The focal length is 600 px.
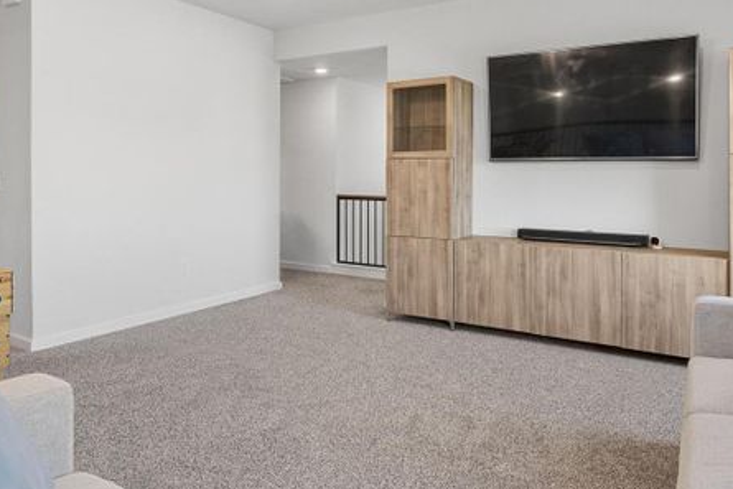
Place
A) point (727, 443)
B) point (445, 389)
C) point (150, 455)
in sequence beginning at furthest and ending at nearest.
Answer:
point (445, 389) > point (150, 455) > point (727, 443)

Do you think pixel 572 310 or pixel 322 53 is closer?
pixel 572 310

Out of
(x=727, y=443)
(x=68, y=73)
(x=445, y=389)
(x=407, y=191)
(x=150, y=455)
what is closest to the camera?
(x=727, y=443)

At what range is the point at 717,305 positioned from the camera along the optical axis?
2.43 metres

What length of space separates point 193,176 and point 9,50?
64.8 inches

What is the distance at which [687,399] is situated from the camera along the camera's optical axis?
6.80 ft

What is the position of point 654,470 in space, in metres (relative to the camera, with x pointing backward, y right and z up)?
(-2.43, 1.10, -0.85)

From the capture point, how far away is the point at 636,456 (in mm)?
2534

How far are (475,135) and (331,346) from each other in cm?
202

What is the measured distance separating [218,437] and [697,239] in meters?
3.23

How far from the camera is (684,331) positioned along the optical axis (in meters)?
3.69

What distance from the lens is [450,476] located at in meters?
2.38

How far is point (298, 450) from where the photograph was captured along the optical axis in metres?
2.58

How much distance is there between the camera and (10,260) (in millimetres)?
3993

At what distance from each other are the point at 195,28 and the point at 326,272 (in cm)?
333

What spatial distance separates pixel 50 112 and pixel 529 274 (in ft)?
11.2

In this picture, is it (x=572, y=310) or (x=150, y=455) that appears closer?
(x=150, y=455)

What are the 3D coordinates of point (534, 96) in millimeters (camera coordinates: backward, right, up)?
(-4365, 1247, 1122)

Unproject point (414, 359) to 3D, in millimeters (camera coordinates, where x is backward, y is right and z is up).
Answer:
(-3812, 291, -690)

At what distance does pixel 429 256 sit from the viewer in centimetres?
461

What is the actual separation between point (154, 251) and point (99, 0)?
1908 millimetres

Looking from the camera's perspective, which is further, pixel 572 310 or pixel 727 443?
pixel 572 310

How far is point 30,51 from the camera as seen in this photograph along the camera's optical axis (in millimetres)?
3733
